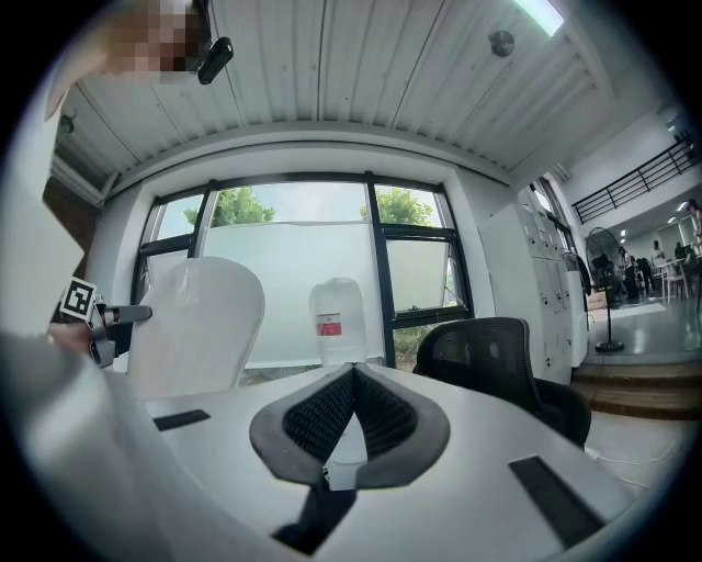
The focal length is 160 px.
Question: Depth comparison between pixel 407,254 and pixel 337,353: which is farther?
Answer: pixel 407,254

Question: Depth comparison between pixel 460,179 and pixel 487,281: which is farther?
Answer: pixel 460,179

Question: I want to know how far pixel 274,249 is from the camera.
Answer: 1.34 meters

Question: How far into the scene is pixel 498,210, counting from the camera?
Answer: 1.51 meters

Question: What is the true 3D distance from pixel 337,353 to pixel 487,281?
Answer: 1.44 meters

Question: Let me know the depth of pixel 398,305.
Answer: 1.47 meters

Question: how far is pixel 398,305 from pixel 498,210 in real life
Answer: 1.69 meters

